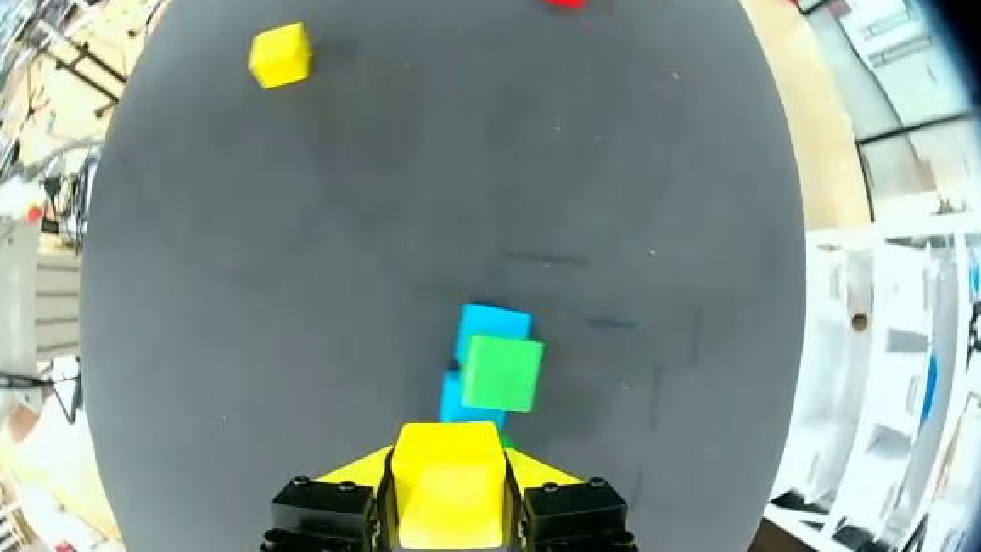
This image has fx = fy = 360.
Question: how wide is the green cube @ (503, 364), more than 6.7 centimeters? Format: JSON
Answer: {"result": false}

